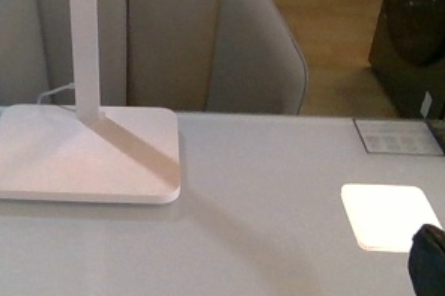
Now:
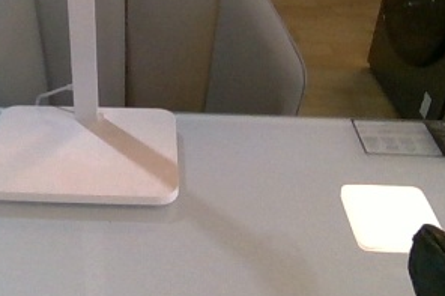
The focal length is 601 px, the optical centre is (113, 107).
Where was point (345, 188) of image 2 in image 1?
[345, 187]
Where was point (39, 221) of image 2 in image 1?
[41, 220]
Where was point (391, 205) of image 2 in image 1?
[392, 204]
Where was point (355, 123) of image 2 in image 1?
[356, 123]
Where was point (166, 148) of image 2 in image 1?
[167, 146]
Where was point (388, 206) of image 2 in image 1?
[389, 206]
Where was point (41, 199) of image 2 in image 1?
[43, 197]
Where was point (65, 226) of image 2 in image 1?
[67, 224]
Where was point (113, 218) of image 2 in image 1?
[115, 217]
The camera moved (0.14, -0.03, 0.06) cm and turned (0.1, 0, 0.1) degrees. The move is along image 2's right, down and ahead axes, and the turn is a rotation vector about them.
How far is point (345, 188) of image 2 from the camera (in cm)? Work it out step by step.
Match in image 1: (345, 187)
Lens distortion: small
With the camera's turn undone = (345, 187) rotated by (-0.1, 0, -0.1) degrees = (345, 188)
Disparity in x = 345 - 345 = 0 px, too small to triangulate
Estimated depth ≈ 66.3 cm
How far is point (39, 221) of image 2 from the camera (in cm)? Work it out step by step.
Match in image 1: (41, 220)
Lens distortion: small
With the camera's turn undone = (41, 220) rotated by (-0.1, 0, -0.1) degrees = (41, 221)
Disparity in x = 41 - 39 = 2 px, too small to triangulate
Estimated depth ≈ 62.3 cm
